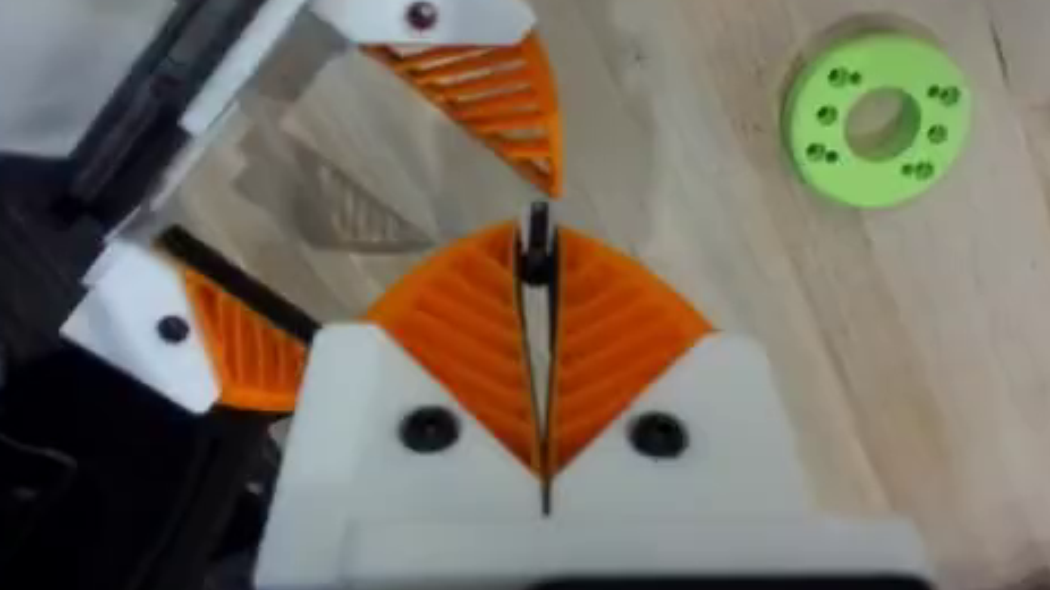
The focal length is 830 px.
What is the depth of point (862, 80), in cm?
40.3
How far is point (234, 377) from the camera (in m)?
0.277
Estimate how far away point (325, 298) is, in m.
0.457
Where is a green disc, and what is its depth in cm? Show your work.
Location: (871, 164)
Edge pixels: (810, 184), (942, 53)
Size in the image = sqrt((942 - 810)^2 + (184 - 53)^2) = 186 px
True size ≈ 8.7 cm
Depth = focal length * true size / size in the image = 830 * 8.7 / 186 = 38.8 cm
